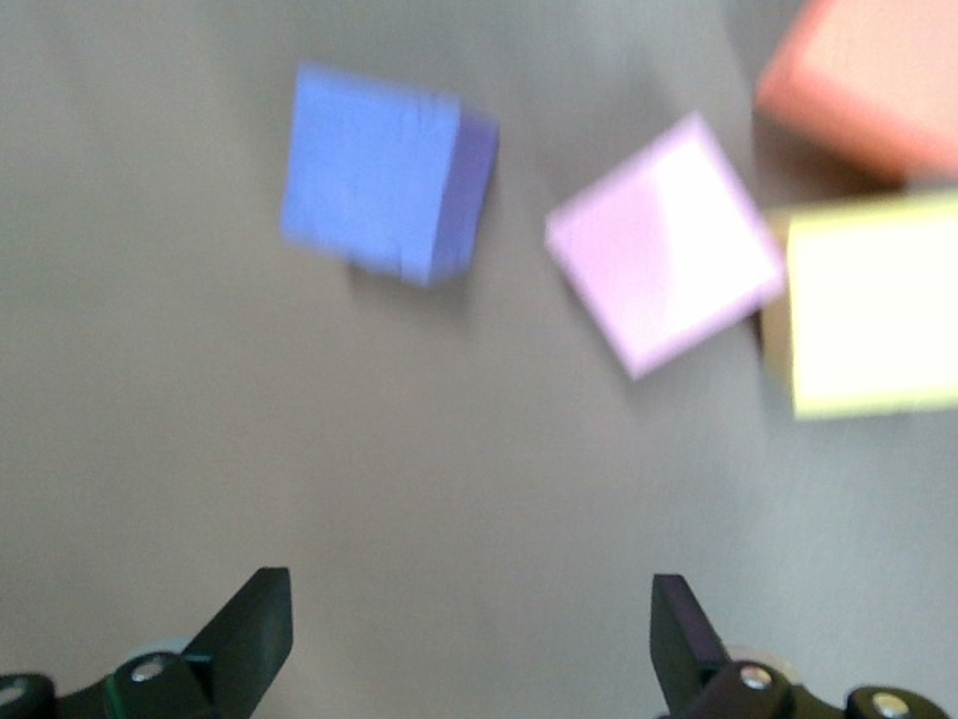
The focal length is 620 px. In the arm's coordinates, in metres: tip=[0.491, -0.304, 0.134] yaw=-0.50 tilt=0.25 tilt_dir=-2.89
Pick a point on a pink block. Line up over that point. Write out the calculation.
Pink block: pixel (664, 240)
Where the gripper would land: (542, 428)
Offset right in the picture ≈ 0.050 m
Offset up in the picture ≈ 0.092 m
Picture right, in the arm's axes = (cos(yaw), sin(yaw)) = (cos(-0.50), sin(-0.50)) = (0.878, -0.479)
Picture up, in the arm's axes = (-sin(yaw), cos(yaw)) = (0.479, 0.878)
Move = offset right × picture right + offset up × picture up = 0.050 × (0.878, -0.479) + 0.092 × (0.479, 0.878) = (0.088, 0.057) m
Goal = tip + move = (0.491, -0.304) + (0.088, 0.057) = (0.579, -0.247) m
Distance to move = √(0.088² + 0.057²) = 0.105 m
Lined up before the move (within 0.02 m)? 0.105 ≥ 0.02, so no
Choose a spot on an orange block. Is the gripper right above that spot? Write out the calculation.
Orange block: pixel (892, 75)
Where the gripper would land: (542, 428)
Offset right in the picture ≈ 0.113 m
Offset up in the picture ≈ 0.141 m
Picture right, in the arm's axes = (cos(yaw), sin(yaw)) = (cos(-0.50), sin(-0.50)) = (0.878, -0.479)
Picture up, in the arm's axes = (-sin(yaw), cos(yaw)) = (0.479, 0.878)
Move = offset right × picture right + offset up × picture up = 0.113 × (0.878, -0.479) + 0.141 × (0.479, 0.878) = (0.167, 0.070) m
Goal = tip + move = (0.491, -0.304) + (0.167, 0.070) = (0.658, -0.234) m
Distance to move = √(0.167² + 0.070²) = 0.181 m
Lined up (within 0.02 m)? 0.181 ≥ 0.02, so no
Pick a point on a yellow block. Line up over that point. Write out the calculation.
Yellow block: pixel (886, 301)
Where the gripper would land: (542, 428)
Offset right in the picture ≈ 0.122 m
Offset up in the picture ≈ 0.072 m
Picture right, in the arm's axes = (cos(yaw), sin(yaw)) = (cos(-0.50), sin(-0.50)) = (0.878, -0.479)
Picture up, in the arm's axes = (-sin(yaw), cos(yaw)) = (0.479, 0.878)
Move = offset right × picture right + offset up × picture up = 0.122 × (0.878, -0.479) + 0.072 × (0.479, 0.878) = (0.142, 0.005) m
Goal = tip + move = (0.491, -0.304) + (0.142, 0.005) = (0.633, -0.299) m
Distance to move = √(0.142² + 0.005²) = 0.142 m
Lined up before the move (within 0.02 m)? 0.142 ≥ 0.02, so no
